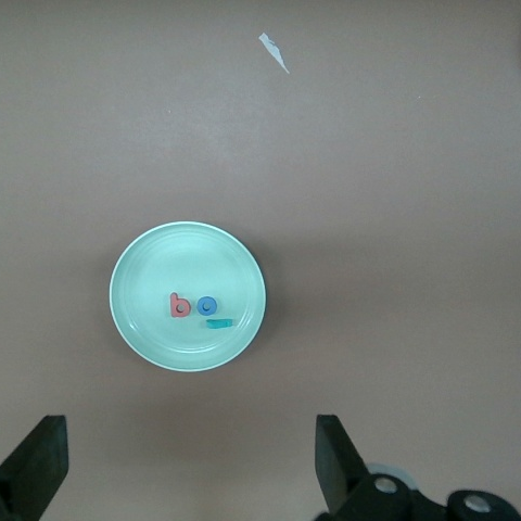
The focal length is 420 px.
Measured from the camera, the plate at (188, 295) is 55 centimeters away.
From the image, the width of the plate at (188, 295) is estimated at 20 centimeters.
